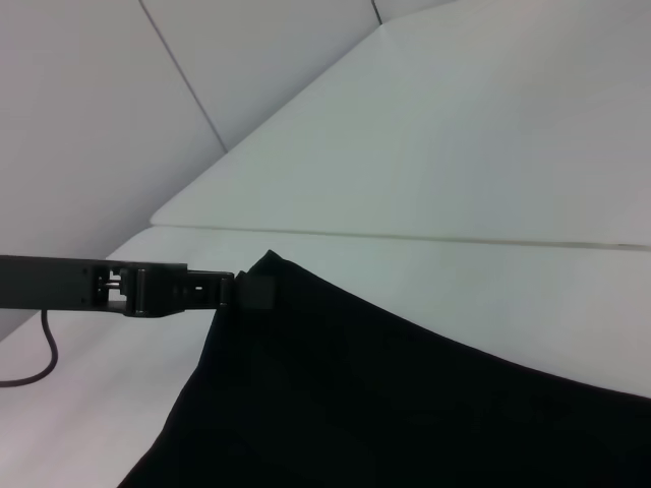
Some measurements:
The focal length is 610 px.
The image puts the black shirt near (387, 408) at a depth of 34 centimeters.
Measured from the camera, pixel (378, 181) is 58 centimeters away.
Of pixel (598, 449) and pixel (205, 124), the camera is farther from pixel (205, 124).
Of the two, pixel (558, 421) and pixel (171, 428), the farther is pixel (171, 428).
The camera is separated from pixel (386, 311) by 41 centimeters.
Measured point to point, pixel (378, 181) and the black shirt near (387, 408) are 29 centimeters apart.
